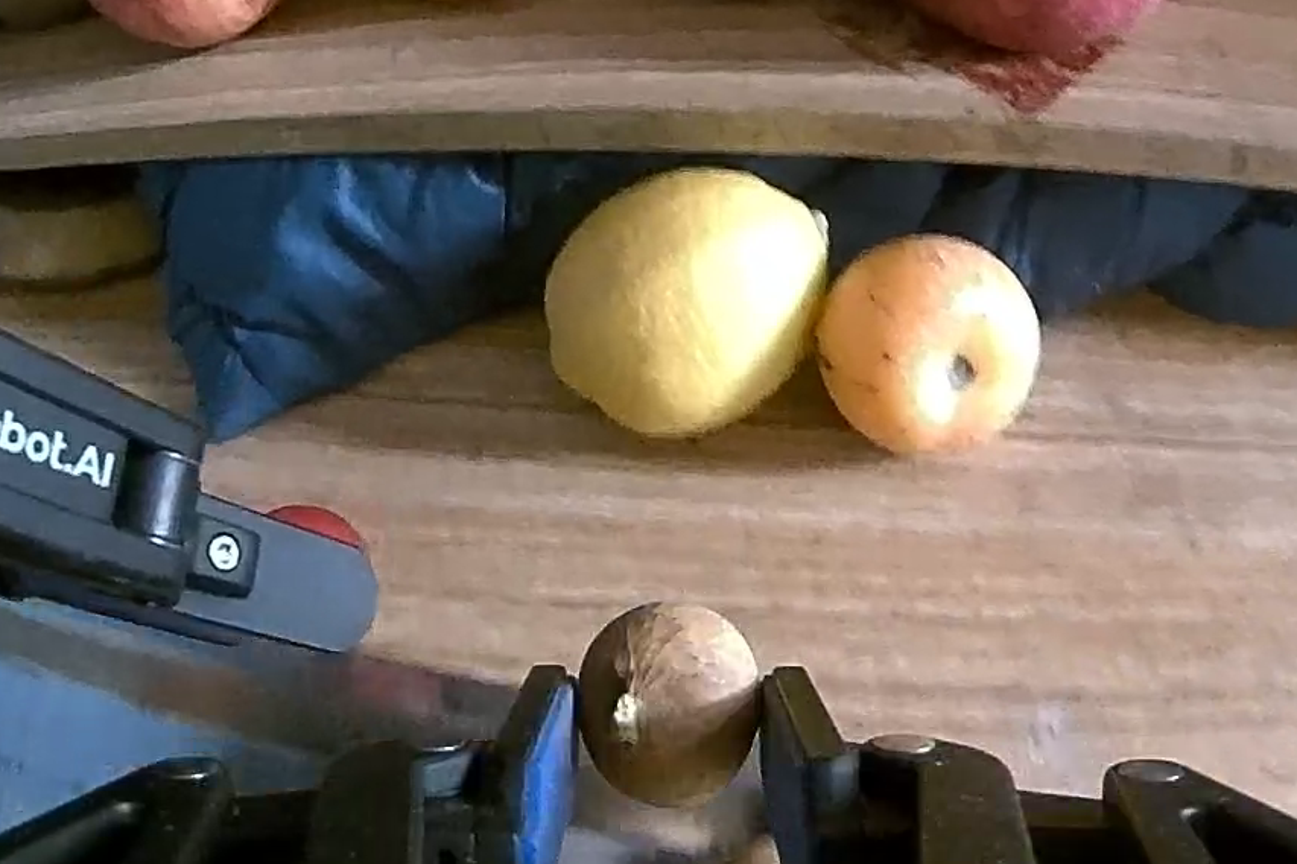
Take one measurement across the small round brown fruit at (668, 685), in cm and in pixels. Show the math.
Actual span ≈ 2.6 cm
Edge pixels: (654, 807), (678, 605)
Apparent span = √((678 − 654)² + (807 − 605)²) = 203 px
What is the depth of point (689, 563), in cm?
23.8
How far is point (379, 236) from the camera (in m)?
0.265
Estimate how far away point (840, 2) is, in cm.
25.2
